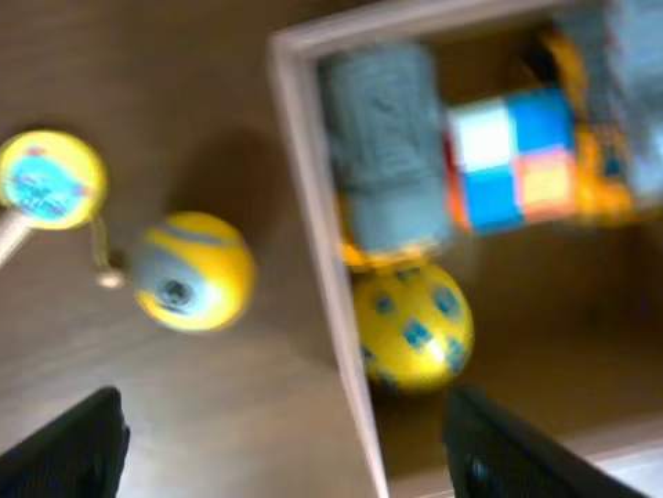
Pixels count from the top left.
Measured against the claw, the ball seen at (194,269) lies left.
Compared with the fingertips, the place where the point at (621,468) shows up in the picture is lower.
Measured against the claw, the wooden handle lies left.
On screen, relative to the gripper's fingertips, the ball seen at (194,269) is higher.
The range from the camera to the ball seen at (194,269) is 20.3 centimetres.
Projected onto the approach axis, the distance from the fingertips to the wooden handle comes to 14.2 centimetres.
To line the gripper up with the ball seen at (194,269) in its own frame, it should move 4.2 centimetres left and 2.5 centimetres down.
